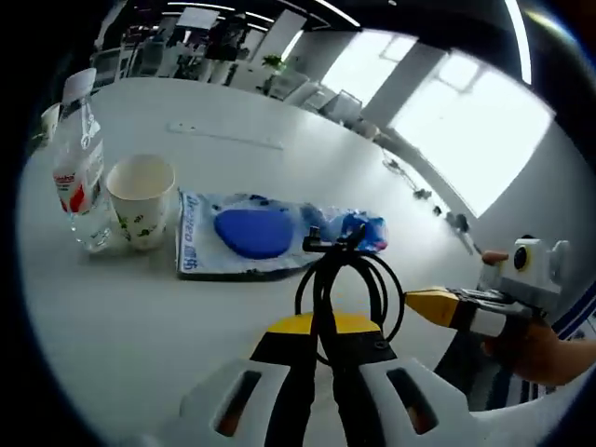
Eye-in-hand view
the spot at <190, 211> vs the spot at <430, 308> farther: the spot at <190, 211>
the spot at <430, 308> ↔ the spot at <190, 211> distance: 25.9 centimeters
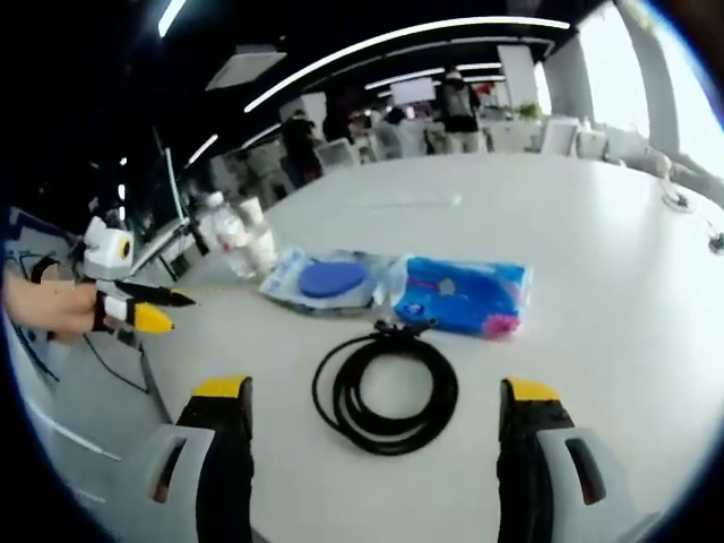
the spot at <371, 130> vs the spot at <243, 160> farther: the spot at <243, 160>
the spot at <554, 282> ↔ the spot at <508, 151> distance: 299.7 centimeters
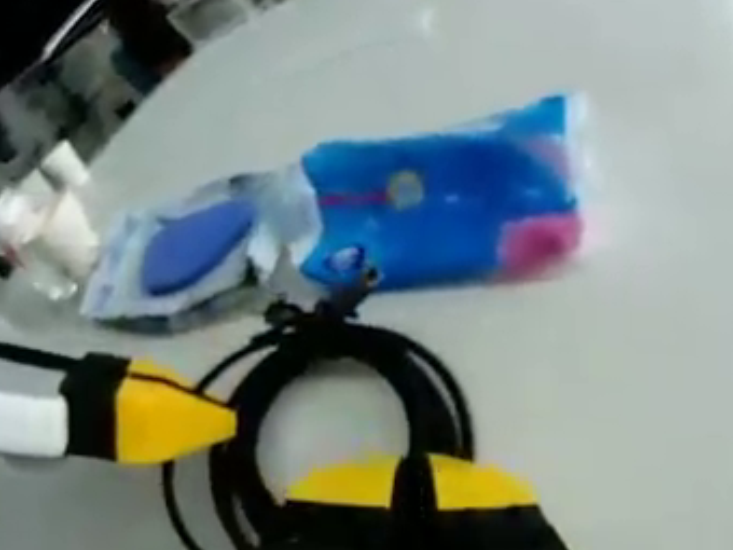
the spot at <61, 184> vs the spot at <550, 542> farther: the spot at <61, 184>
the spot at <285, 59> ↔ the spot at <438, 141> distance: 42.1 centimeters
